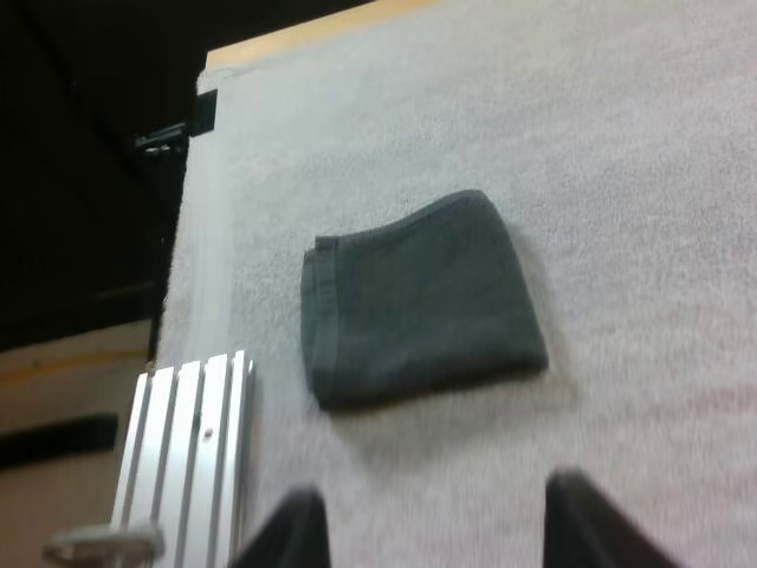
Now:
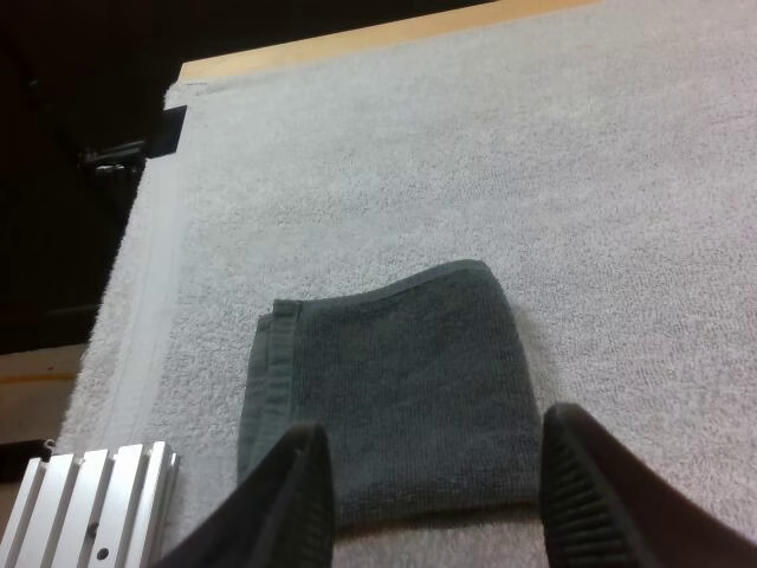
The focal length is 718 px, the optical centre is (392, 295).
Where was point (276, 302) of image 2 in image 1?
[317, 238]
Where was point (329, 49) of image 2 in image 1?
[335, 27]
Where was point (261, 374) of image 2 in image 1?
[312, 295]
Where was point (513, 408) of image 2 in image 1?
[511, 298]
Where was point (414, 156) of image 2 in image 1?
[417, 113]
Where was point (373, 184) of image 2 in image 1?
[384, 139]
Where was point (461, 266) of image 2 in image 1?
[463, 195]
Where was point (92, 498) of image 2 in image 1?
[194, 396]
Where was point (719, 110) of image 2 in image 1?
[672, 48]
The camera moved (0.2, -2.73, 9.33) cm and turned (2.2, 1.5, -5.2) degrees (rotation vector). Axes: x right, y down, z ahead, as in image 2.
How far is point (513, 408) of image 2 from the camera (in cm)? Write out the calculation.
In image 1: (511, 298)
Lens distortion: small
Corrected for the turn = (511, 298) rotated by (-2.2, -1.5, 5.2) degrees = (490, 335)
Shift in y = 335 - 408 = -73 px
Pixels from centre = 335 - 295 = 40 px
Depth = (focal length × move down - pixels from centre × move ahead) / shift = (718 × (-2.73) - 40 × 9.33) / (-73) = (-1960.14 - 373.2) / (-73) = -2333.34 / (-73) = 32.0 cm
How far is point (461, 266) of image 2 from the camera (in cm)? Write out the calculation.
In image 1: (463, 195)
Lens distortion: small
Corrected for the turn = (463, 195) rotated by (-2.2, -1.5, 5.2) degrees = (451, 229)
Shift in y = 229 - 266 = -37 px
Pixels from centre = 229 - 295 = -66 px
Depth = (focal length × move down - pixels from centre × move ahead) / shift = (718 × (-2.73) - (-66) × 9.33) / (-37) = (-1960.14 - (-615.78)) / (-37) = -1344.36 / (-37) = 36.3 cm
